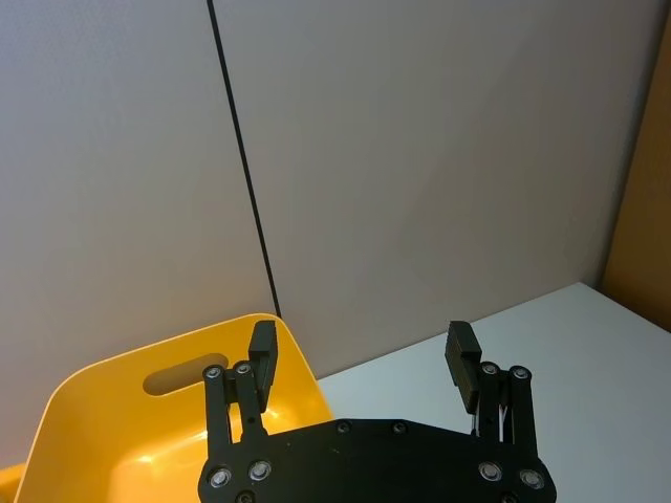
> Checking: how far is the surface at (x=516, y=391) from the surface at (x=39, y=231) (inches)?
That's roughly 13.3 in.
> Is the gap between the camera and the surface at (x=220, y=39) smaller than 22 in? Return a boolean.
True
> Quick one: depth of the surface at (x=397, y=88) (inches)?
Roughly 14.2 in from the viewpoint.
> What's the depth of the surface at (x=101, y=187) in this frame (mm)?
311 mm, roughly.
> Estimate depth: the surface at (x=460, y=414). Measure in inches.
It's 16.6 in away.
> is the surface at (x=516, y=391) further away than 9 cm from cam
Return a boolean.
True
